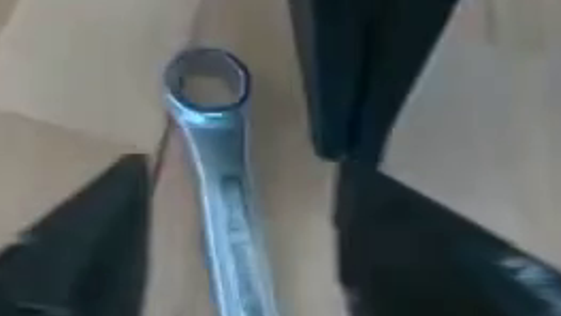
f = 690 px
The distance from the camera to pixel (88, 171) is 0.144 metres.
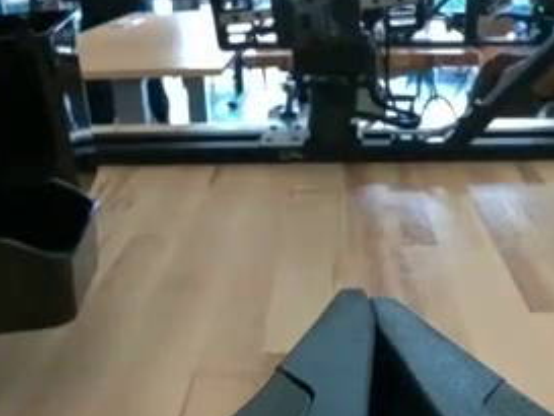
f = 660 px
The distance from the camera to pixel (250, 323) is 0.392 metres.
